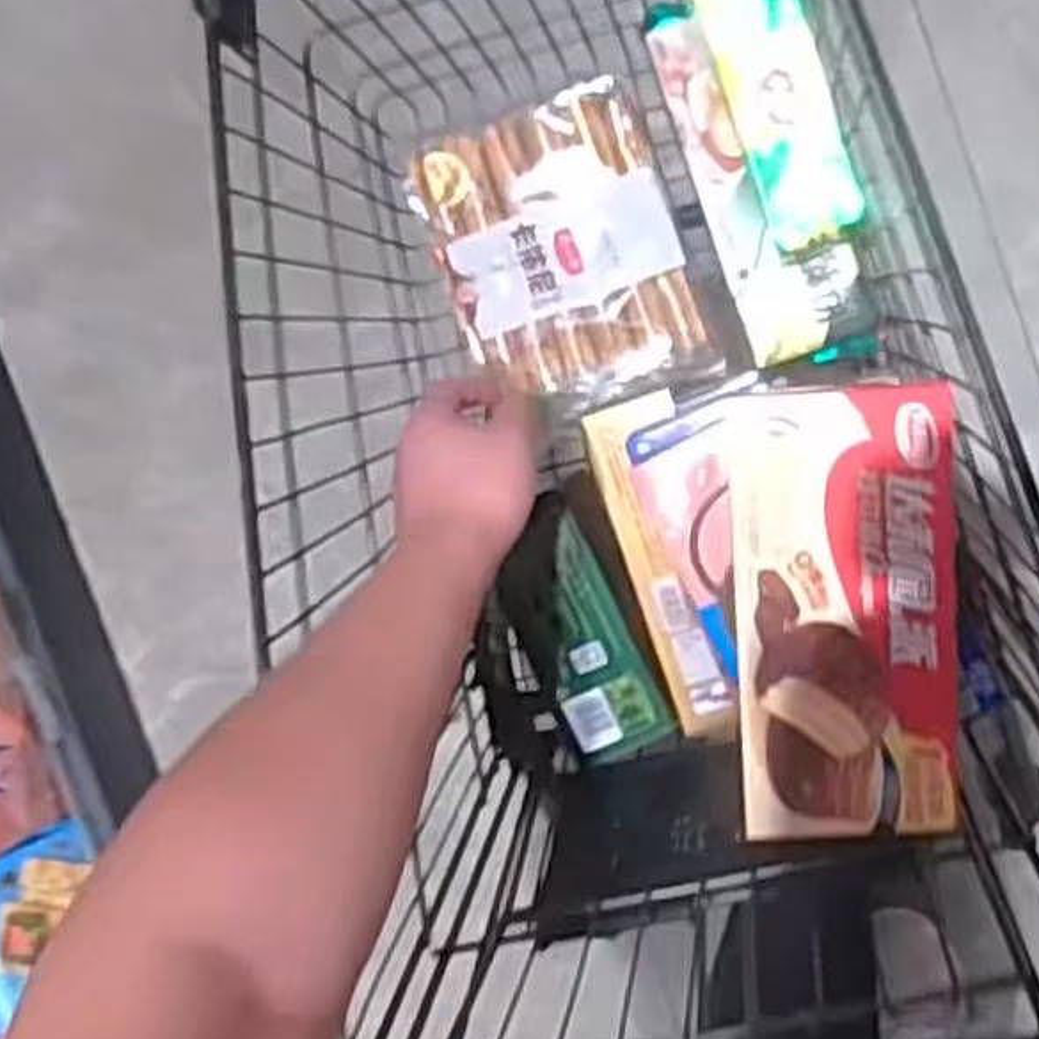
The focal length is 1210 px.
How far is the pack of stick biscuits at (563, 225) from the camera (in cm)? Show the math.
Edges: (506, 115), (615, 396)
Actual span: about 20.5 cm
Apparent span = sqrt((615 - 506)^2 + (396 - 115)^2) = 301 px
Depth = focal length * actual span / apparent span = 1210 * 20.5 / 301 = 82.4 cm
